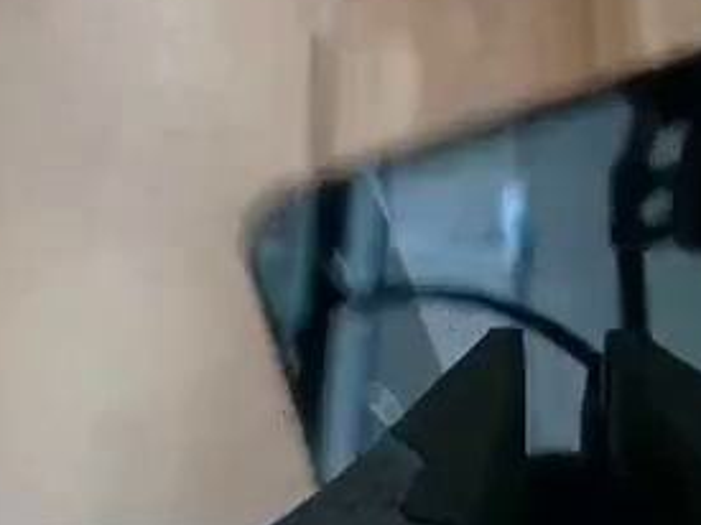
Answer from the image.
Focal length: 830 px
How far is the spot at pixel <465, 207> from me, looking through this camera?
13 cm.

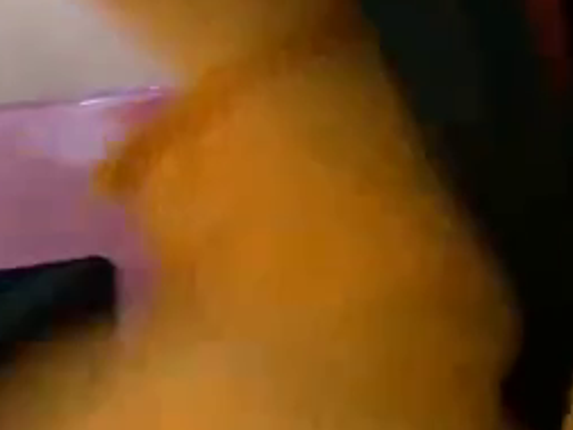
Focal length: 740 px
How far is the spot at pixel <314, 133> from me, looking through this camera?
8 cm.

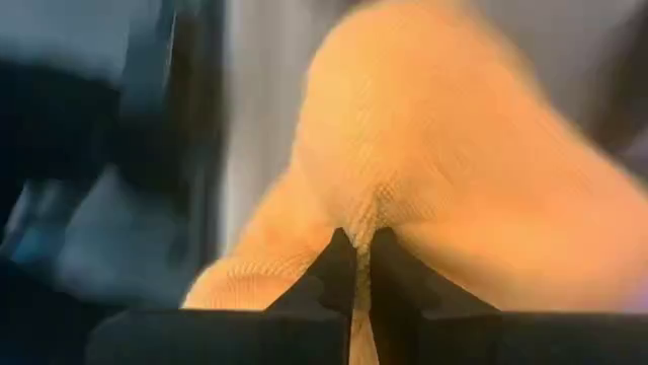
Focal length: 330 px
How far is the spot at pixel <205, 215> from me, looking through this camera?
19 cm.

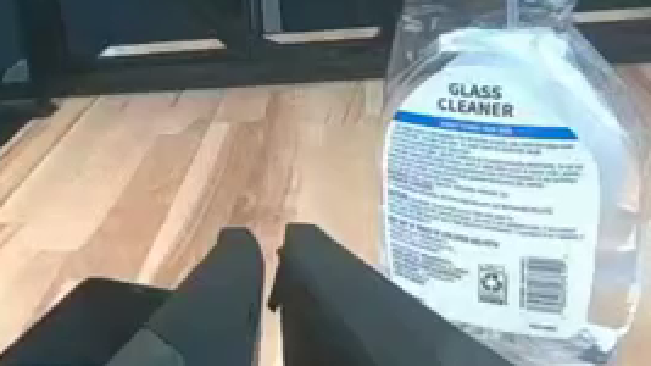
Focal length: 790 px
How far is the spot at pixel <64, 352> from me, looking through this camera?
39 cm.

